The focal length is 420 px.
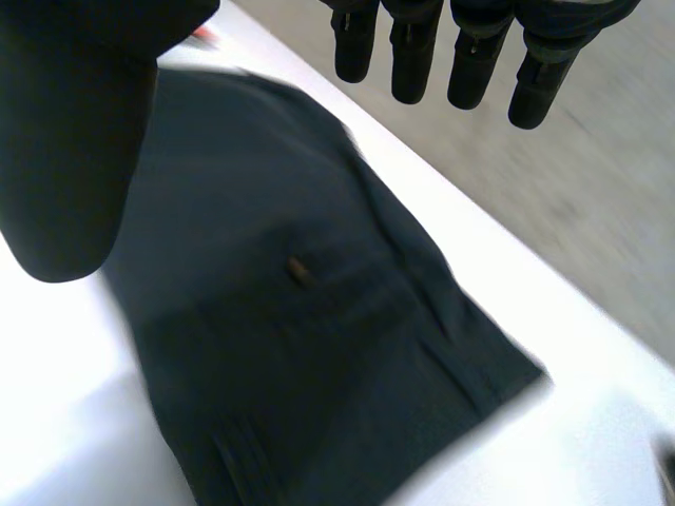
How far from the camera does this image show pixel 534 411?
39.6 cm

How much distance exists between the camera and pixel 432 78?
2.052ft

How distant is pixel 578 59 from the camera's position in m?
0.513

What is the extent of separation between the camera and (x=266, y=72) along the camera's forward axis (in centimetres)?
59.3

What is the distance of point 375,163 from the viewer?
555mm

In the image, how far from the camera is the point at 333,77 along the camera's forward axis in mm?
712

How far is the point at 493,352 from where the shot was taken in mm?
417

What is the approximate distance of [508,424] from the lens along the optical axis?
0.374 m
